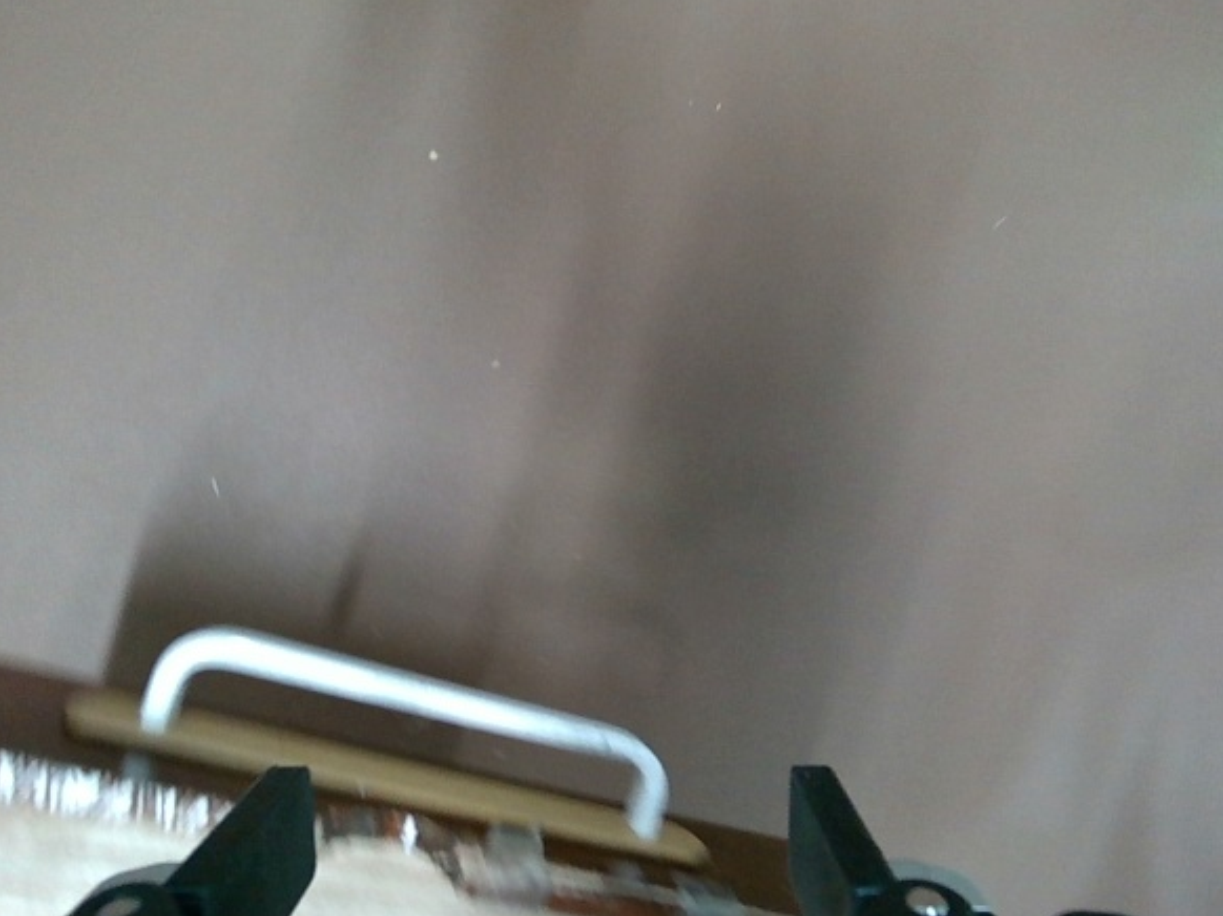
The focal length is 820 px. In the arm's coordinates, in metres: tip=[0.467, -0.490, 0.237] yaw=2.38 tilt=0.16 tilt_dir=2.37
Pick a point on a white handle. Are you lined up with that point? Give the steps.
White handle: at (238, 652)
Where the gripper would land: (493, 577)
Error right in the picture ≈ -0.101 m
Error up in the picture ≈ -0.010 m
Picture right, in the arm's axes = (cos(yaw), sin(yaw)) = (cos(2.38), sin(2.38)) = (-0.724, 0.690)
Picture up, in the arm's axes = (-sin(yaw), cos(yaw)) = (-0.690, -0.724)
Move = error right × picture right + error up × picture up = -0.101 × (-0.724, 0.690) + (-0.010) × (-0.690, -0.724) = (0.080, -0.062) m
Goal = tip + move = (0.467, -0.490) + (0.080, -0.062) = (0.547, -0.552) m
Length of the move = √(0.080² + (-0.062)²) = 0.101 m
Lined up (within 0.02 m)? 0.101 ≥ 0.02, so no
